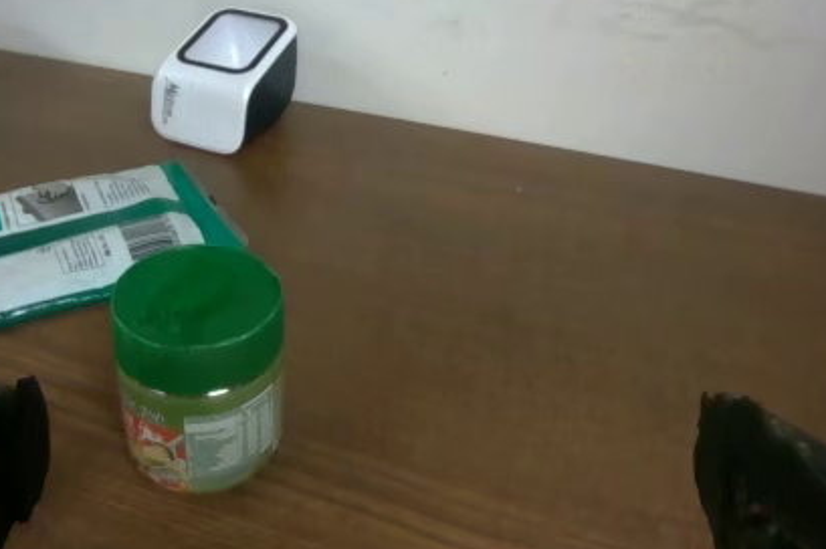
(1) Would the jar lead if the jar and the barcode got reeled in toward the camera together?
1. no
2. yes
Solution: 2
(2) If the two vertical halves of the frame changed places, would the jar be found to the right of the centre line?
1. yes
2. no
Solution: 1
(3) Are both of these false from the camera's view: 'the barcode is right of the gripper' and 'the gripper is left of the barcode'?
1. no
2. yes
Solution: 2
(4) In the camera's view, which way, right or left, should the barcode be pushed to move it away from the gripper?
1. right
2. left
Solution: 2
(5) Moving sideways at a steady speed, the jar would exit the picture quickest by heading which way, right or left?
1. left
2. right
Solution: 1
